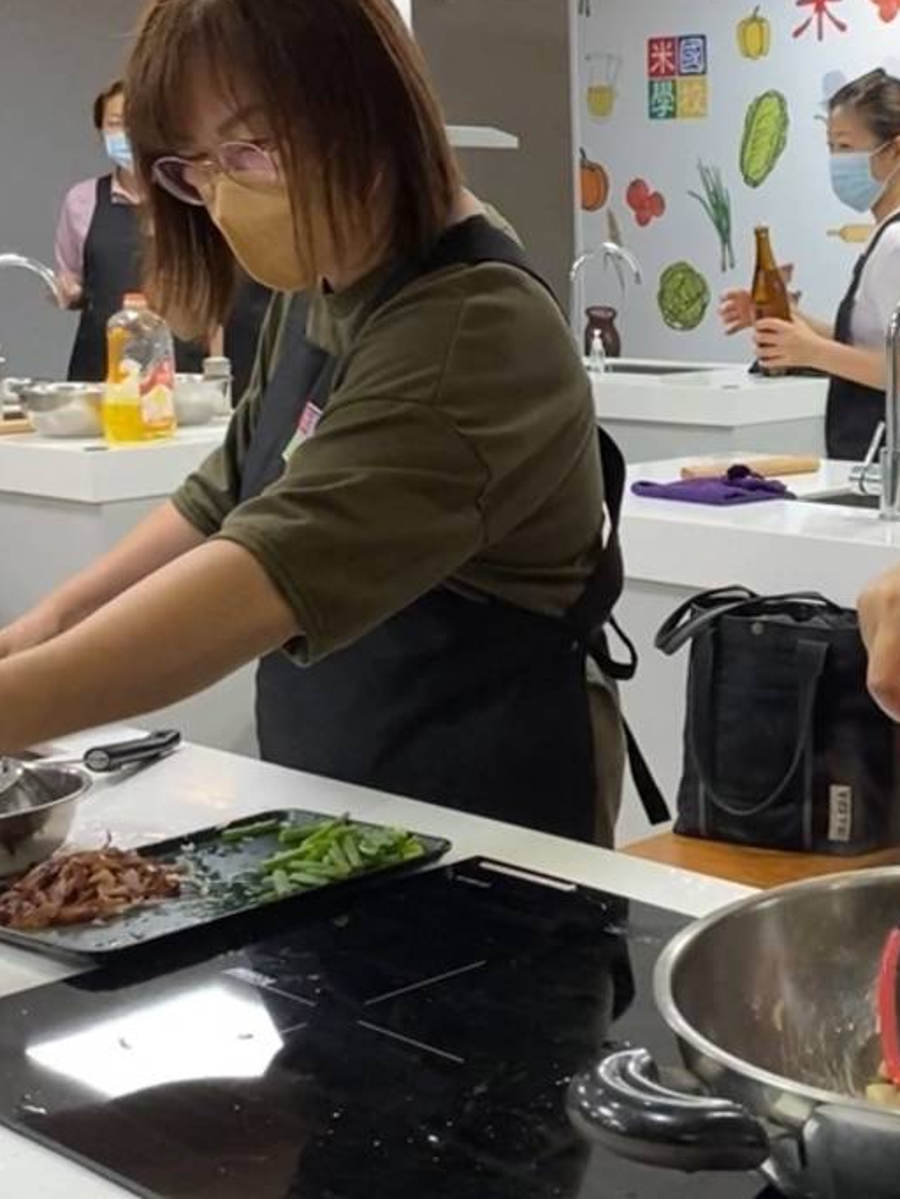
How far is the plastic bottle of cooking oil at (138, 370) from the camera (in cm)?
411.7
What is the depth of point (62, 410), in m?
4.098
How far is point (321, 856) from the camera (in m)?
1.624
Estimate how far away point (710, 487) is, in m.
3.699
